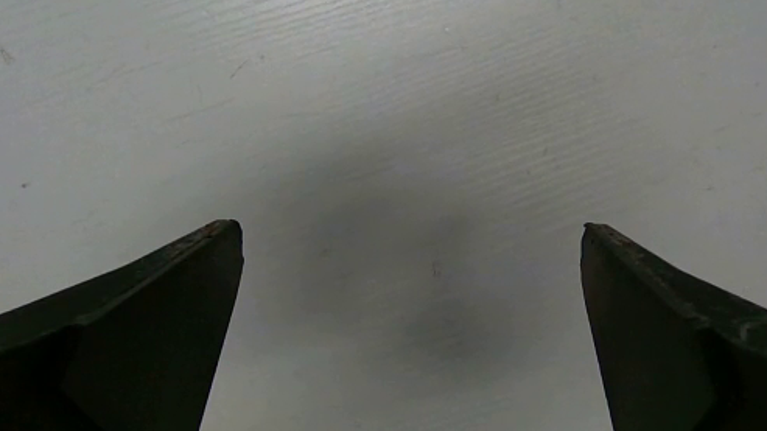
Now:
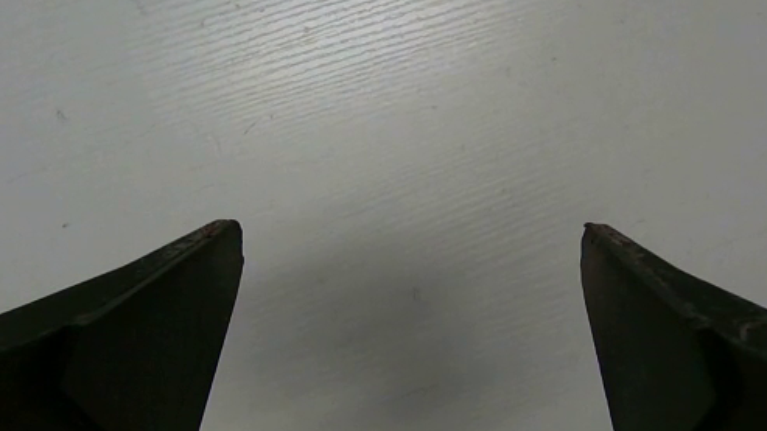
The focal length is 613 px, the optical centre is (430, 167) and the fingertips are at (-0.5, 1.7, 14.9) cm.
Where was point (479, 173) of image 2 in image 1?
[516, 129]
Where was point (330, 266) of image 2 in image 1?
[336, 232]
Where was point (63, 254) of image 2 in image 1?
[25, 218]
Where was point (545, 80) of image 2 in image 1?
[604, 14]
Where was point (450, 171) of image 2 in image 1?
[480, 127]
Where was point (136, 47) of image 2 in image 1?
out of view
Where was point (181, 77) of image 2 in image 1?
[148, 7]
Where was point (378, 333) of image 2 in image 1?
[392, 305]
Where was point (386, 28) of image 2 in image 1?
out of view
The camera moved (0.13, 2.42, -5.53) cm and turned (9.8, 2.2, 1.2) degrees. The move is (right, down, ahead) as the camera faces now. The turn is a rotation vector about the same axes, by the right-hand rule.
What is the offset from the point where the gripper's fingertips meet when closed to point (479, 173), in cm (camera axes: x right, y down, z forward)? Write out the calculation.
In image 1: (516, 129)
Lens distortion: small
Corrected for the turn = (516, 129) rotated by (-9.8, -2.2, -1.2) degrees = (493, 233)
Disparity in y = 233 - 173 = 60 px
Pixels from centre = 233 - 167 = 66 px
Depth = (focal length * move down - pixels from centre * move ahead) / disparity = (613 * 2.42 - 66 * (-5.53)) / 60 = (1483.46 - (-364.98)) / 60 = 1848.44 / 60 = 30.8 cm
Right of the camera = (x - centre x) * depth / focal length = (479 - 430) * 30.8 / 613 = 2.5 cm
Down from the camera = (y - centre y) * depth / focal length = (173 - 167) * 30.8 / 613 = 0.3 cm
From the fingertips = (right, down, depth) - fingertips = (2.5, 0.3, 30.8) - (-0.5, 1.7, 14.9) = (3.0, -1.4, 15.9) cm
Between the fingers? no
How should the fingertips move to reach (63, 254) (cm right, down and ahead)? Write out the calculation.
In image 1: (25, 218)
Lens distortion: small
Corrected for the turn = (25, 218) rotated by (-9.8, -2.2, -1.2) degrees = (-21, 338)
Disparity in x = -21 - 63 = -84 px
Pixels from centre = -21 - 430 = -451 px
Depth = (focal length * move right - pixels from centre * move ahead) / disparity = (613 * 0.13 - (-451) * (-5.53)) / (-84) = (79.69 - 2494.03) / (-84) = -2414.34 / (-84) = 28.7 cm
Right of the camera ~ -17.4 cm
Down from the camera ~ 4.1 cm
From the fingertips = (right, down, depth) - fingertips = (-17.4, 4.1, 28.7) - (-0.5, 1.7, 14.9) = (-16.9, 2.4, 13.8) cm
Between the fingers? no
